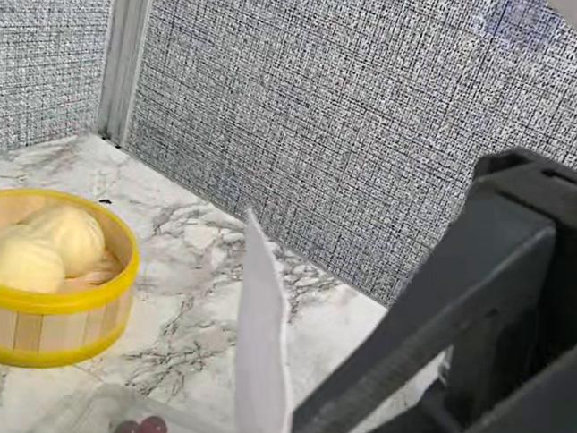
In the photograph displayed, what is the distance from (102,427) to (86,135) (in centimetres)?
51.2

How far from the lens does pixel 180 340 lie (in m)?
0.544

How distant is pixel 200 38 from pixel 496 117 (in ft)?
1.272

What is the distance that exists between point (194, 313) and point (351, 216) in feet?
0.913

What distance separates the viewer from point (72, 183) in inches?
27.55

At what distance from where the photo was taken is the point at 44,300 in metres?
0.439

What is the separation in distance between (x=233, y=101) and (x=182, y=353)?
1.240 ft

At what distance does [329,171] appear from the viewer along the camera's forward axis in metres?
0.777

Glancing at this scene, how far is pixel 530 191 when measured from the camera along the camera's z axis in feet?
0.451

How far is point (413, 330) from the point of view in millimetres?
130

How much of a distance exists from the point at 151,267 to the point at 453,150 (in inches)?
14.37

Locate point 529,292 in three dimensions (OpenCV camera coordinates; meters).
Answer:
(0.052, 0.016, 0.135)

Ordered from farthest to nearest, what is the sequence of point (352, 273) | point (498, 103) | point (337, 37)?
point (352, 273) → point (337, 37) → point (498, 103)

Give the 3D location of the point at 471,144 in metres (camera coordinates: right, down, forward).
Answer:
(0.208, -0.077, 0.695)

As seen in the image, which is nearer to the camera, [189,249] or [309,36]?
[189,249]

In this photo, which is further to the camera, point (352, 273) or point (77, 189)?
point (352, 273)

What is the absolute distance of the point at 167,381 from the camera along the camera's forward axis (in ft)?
1.633

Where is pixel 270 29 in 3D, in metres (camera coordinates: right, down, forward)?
(-0.023, -0.221, 0.754)

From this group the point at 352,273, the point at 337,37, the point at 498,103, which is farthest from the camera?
the point at 352,273

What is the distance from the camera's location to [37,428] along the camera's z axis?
16.54 inches

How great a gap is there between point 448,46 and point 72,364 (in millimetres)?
496

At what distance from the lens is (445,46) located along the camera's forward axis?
0.675 metres
